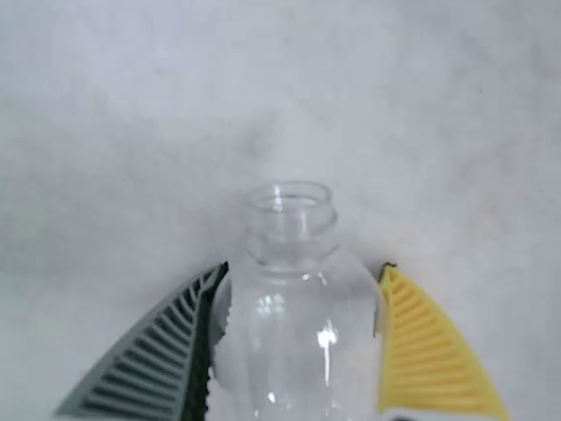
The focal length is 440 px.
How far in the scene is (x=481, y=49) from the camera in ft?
0.343

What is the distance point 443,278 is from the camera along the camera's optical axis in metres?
0.126

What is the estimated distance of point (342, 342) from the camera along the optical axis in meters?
0.123

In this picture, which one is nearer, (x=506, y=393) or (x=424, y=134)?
(x=424, y=134)

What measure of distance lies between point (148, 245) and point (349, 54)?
0.072 metres

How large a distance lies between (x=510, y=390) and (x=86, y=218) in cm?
13.8

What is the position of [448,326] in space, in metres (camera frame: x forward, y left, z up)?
(0.119, -0.045, -0.031)

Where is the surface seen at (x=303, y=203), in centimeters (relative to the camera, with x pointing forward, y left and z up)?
(12.3, -0.6, 0.2)

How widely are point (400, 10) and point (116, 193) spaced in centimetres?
8.3

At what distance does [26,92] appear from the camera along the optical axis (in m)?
0.106

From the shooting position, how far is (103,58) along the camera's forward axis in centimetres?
10.4

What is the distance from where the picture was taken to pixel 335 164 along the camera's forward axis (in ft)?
0.373

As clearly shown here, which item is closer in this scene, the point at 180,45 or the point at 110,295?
the point at 180,45

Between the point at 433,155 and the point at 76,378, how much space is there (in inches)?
4.87

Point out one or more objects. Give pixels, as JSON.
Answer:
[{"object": "clear bottle", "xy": [293, 299]}]

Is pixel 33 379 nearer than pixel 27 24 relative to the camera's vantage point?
No

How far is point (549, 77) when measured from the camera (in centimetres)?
10.7

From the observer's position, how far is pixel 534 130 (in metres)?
0.112
